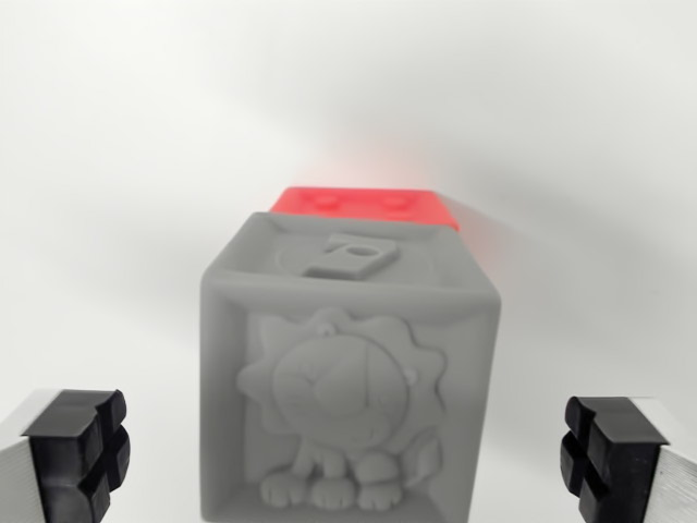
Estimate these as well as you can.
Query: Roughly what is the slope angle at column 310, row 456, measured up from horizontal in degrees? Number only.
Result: 2
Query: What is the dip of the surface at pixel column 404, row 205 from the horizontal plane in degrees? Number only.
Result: 85
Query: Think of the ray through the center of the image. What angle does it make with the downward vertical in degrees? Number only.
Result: 16
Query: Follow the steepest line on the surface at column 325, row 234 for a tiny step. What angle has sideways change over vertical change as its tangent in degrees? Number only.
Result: 7
